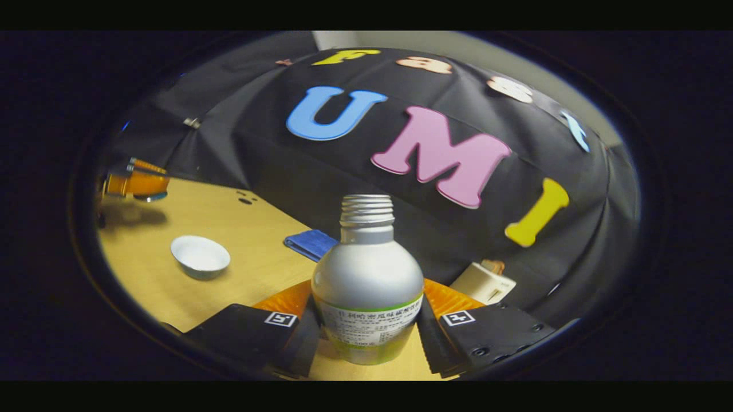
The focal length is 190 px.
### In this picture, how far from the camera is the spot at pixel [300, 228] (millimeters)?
526 mm

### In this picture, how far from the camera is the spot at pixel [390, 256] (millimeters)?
87 mm

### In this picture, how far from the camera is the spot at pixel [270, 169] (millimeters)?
548 mm

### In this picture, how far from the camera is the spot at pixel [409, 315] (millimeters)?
82 mm

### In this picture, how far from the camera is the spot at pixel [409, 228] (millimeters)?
537 mm

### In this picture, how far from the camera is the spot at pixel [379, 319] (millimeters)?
76 mm

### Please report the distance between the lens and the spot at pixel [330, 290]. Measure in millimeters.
80 mm

